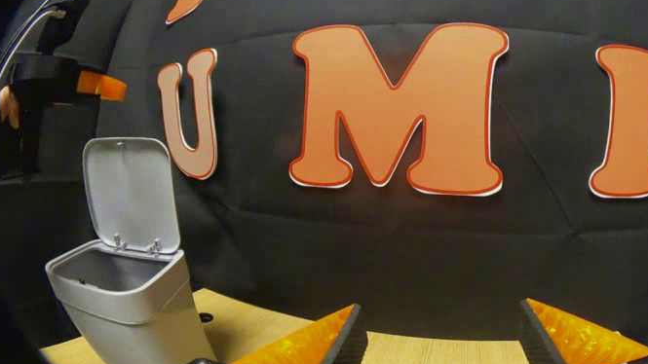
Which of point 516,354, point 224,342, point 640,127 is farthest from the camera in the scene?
point 224,342

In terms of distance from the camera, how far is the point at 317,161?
0.566m

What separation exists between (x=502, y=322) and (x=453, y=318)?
0.106 meters

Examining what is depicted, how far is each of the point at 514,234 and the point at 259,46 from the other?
25.61 inches

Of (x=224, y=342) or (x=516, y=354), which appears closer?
(x=516, y=354)

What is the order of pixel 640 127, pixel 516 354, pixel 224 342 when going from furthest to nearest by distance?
pixel 224 342
pixel 516 354
pixel 640 127

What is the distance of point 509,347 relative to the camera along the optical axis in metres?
0.504

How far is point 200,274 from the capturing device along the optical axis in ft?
2.654

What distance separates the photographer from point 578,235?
1.327 ft

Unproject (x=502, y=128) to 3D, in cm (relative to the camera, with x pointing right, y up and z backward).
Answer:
(27.7, 9.7, -42.4)

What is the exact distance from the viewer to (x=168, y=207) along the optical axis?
476mm

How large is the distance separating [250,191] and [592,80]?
0.694m

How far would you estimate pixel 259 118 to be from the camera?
61.0 centimetres

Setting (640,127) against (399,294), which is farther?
(399,294)

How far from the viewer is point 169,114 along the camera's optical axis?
29.05 inches

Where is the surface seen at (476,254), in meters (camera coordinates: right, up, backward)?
(0.261, -0.151, -0.490)

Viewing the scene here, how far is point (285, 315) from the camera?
0.729 m

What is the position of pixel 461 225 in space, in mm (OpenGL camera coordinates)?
(230, -87, -487)

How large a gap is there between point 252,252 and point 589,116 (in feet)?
2.443

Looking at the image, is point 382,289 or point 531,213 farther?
point 382,289

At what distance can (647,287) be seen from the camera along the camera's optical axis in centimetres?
35.0

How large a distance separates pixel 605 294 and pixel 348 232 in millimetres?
558

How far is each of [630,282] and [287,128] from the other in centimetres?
79.1
